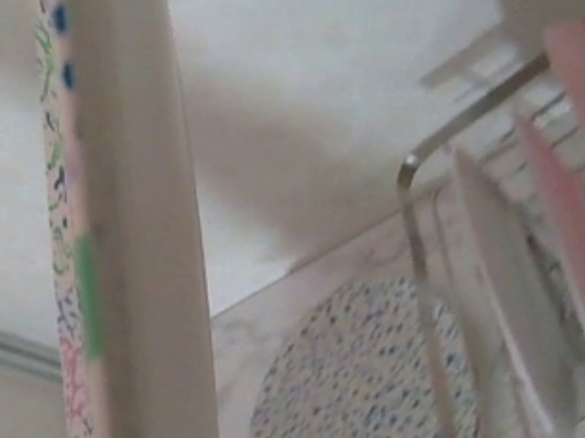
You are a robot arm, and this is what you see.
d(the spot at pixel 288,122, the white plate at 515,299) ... 28.3 cm
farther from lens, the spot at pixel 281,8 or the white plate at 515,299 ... the spot at pixel 281,8
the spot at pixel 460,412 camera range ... 53.9 cm
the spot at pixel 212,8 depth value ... 51.1 cm
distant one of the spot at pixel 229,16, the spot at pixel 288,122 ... the spot at pixel 288,122
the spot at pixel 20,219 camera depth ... 70.6 cm
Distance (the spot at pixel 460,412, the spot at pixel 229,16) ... 31.7 cm
